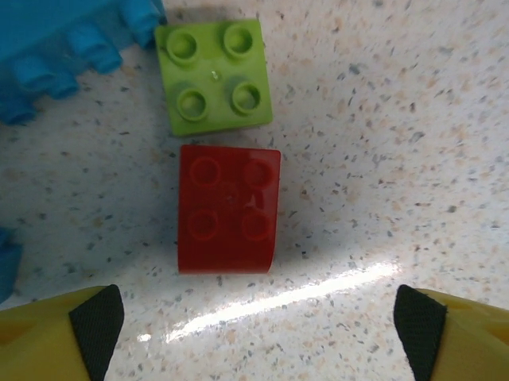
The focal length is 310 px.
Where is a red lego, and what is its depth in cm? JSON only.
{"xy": [228, 209], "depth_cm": 9.7}
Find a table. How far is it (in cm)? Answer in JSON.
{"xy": [382, 119], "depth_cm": 12.3}
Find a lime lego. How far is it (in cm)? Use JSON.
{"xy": [216, 75], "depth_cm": 9.2}
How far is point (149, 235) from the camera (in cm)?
11.4
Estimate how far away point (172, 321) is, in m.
0.120
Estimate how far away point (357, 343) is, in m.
0.135
